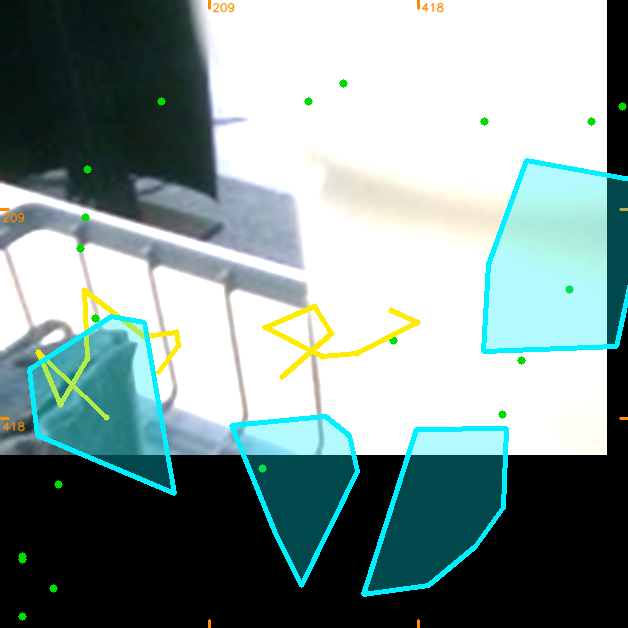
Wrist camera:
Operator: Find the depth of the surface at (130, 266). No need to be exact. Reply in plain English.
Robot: The distance between the camera and the surface at (130, 266) comes out to 44 centimetres.
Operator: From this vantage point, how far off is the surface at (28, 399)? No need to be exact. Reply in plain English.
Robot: The camera sees the surface at (28, 399) at a depth of 8 centimetres.
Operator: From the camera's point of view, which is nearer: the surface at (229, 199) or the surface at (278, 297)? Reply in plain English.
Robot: Looking at the surface at (229, 199) and the surface at (278, 297), the camera sits closer to the surface at (278, 297).
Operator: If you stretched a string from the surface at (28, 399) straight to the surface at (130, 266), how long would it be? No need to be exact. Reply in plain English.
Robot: In the real scene, the surface at (28, 399) and the surface at (130, 266) are separated by 37 centimetres, point to point.
